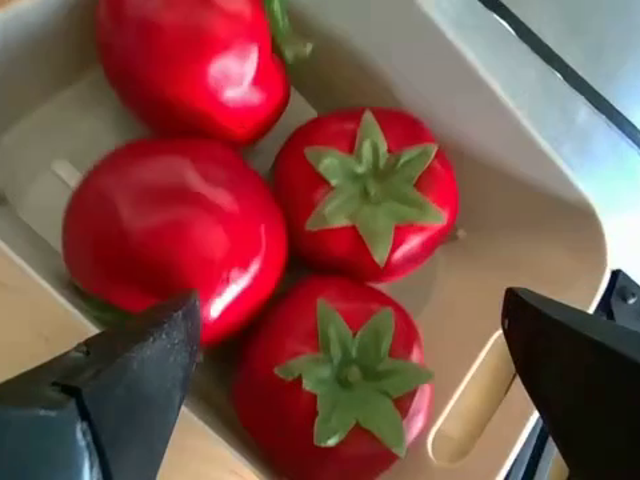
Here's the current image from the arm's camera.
please estimate depth for the white basket at pixel (520, 200)
Use m. Roughly is fine. Leave out the unit. Answer: 0.18
How far into the scene is the surface at (207, 168), counting from the camera, in m? Roughly is fine. Leave out the unit. Answer: 0.13
How far off is the surface at (615, 434) from whoever took this picture, in m? Roughly is fine. Leave out the unit. Answer: 0.07
Distance from the surface at (555, 430) to the white basket at pixel (520, 200), in m? Roughly is fine. Leave out the unit. Answer: 0.11
What depth would a depth sensor at the camera report for the surface at (198, 451), in m? Roughly is fine. Leave out the unit. Answer: 0.17
